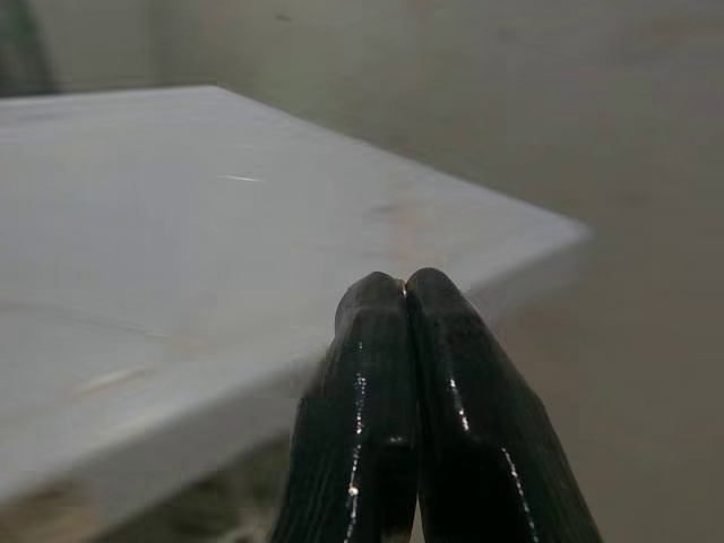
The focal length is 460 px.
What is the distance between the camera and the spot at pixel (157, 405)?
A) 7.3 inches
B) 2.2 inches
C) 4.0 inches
A) 7.3 inches
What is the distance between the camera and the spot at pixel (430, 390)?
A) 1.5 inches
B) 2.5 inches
B) 2.5 inches
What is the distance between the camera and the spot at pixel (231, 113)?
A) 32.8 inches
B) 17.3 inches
A) 32.8 inches
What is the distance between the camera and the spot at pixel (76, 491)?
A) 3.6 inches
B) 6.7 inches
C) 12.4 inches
B) 6.7 inches
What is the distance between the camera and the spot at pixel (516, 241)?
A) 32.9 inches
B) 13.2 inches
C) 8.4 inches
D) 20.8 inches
B) 13.2 inches
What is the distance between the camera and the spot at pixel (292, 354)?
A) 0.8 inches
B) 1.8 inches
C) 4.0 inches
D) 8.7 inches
D) 8.7 inches
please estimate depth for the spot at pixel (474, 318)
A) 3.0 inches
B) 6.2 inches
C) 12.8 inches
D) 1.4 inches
A) 3.0 inches
